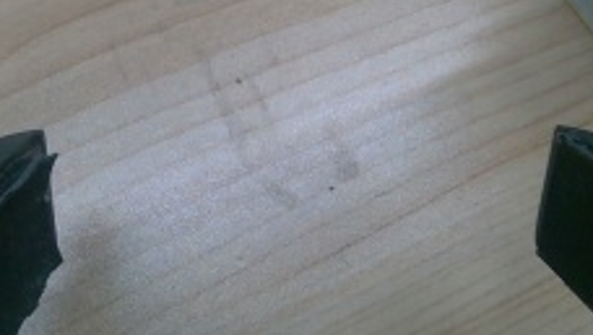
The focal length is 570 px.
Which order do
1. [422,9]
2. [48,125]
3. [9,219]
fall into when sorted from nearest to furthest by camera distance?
[9,219], [48,125], [422,9]

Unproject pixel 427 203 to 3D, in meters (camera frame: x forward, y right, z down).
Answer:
(0.134, 0.029, 0.008)

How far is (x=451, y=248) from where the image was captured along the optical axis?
0.432 feet

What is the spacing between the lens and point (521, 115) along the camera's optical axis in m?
0.144

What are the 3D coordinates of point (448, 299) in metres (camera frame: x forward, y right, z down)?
(0.128, 0.032, 0.028)

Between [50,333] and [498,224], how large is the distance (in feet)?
0.328

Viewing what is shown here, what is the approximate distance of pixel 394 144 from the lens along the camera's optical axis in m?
0.136

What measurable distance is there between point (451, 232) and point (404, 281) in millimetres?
16

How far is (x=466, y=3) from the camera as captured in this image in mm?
151

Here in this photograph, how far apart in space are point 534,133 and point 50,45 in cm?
11.9

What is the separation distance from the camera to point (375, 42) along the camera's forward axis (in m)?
0.143

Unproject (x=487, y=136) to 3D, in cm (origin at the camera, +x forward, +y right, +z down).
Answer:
(14.1, 4.6, -0.8)

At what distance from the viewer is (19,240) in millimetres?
78

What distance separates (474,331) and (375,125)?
1.94 inches

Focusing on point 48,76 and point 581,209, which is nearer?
point 581,209

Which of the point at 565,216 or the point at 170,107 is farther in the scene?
the point at 170,107

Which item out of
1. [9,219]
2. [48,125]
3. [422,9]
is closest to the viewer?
[9,219]

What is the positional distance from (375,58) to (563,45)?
51mm

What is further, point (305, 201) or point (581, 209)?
point (305, 201)

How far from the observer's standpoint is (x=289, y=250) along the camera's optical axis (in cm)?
12.5

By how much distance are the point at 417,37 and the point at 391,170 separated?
1.44 inches

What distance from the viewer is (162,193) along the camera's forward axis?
12.3 cm

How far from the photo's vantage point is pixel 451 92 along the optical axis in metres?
0.143
